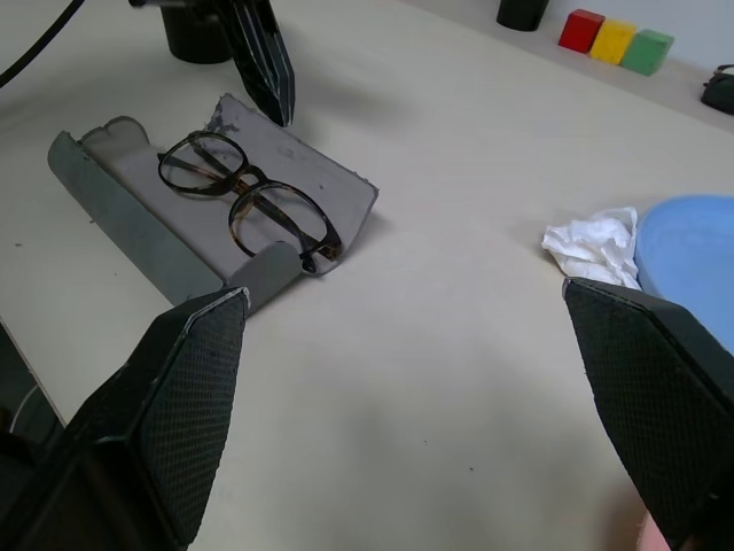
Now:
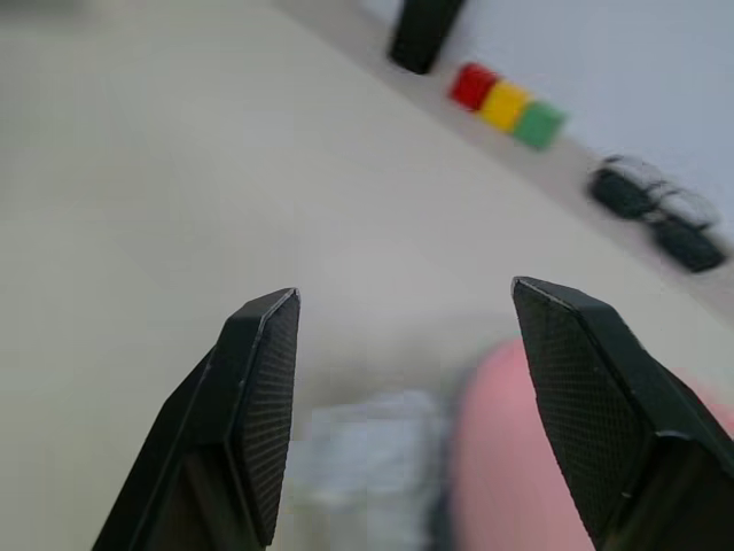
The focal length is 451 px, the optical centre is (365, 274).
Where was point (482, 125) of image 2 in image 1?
[594, 62]
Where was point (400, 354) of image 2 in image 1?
[585, 205]
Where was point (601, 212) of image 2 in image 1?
[720, 115]
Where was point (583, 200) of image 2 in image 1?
[700, 107]
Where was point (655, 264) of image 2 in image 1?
out of view
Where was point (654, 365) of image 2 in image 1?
on the gripper
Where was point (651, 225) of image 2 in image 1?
out of view
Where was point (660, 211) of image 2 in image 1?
out of view
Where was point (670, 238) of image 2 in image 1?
out of view
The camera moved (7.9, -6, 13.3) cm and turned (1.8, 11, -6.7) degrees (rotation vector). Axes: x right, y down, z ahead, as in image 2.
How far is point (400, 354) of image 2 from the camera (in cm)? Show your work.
Same point in image 1: (585, 205)
Lens distortion: small
With the camera's turn undone = (585, 205) rotated by (-1.8, -11, 6.7) degrees = (491, 243)
Shift in y = 243 - 354 = -111 px
Pixels from centre = 243 - 274 = -31 px
Depth = (focal length * move down - pixels from centre * move ahead) / shift = (451 * (-6) - (-31) * 13.3) / (-111) = (-2706 - (-412.3)) / (-111) = -2293.7 / (-111) = 20.7 cm
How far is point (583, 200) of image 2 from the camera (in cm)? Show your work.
Same point in image 1: (700, 107)
Lens distortion: small
With the camera's turn undone = (700, 107) rotated by (-1.8, -11, 6.7) degrees = (593, 171)
Shift in y = 171 - 200 = -29 px
Pixels from centre = 171 - 274 = -103 px
Depth = (focal length * move down - pixels from centre * move ahead) / shift = (451 * (-6) - (-103) * 13.3) / (-29) = (-2706 - (-1369.9)) / (-29) = -1336.1 / (-29) = 46.1 cm
